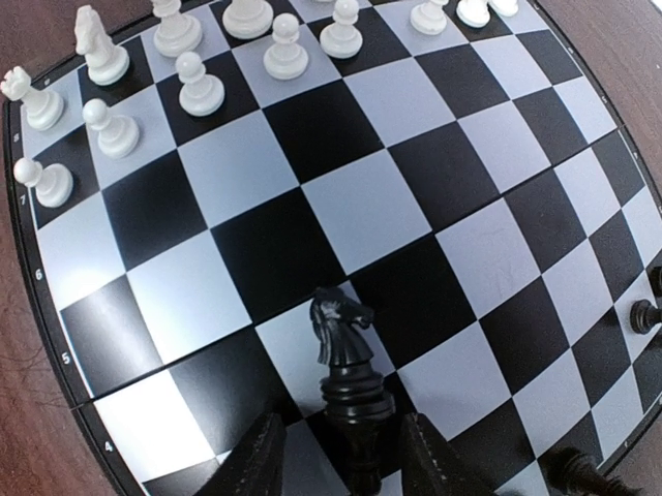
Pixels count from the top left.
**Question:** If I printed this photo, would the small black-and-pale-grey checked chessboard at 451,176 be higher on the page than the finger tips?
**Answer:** Yes

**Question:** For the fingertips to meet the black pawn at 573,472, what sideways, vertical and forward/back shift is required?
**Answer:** Right: 90 mm, down: 31 mm, back: 12 mm

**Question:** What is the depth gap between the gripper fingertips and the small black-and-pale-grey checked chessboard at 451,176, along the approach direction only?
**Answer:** 52 mm

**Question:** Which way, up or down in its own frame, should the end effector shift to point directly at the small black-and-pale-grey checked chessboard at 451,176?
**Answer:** Up

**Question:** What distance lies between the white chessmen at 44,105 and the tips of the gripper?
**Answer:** 158 mm

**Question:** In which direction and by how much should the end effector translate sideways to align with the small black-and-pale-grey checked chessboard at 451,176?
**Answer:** Right: 38 mm

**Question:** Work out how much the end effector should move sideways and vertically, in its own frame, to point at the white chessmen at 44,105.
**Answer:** Left: 115 mm, up: 98 mm

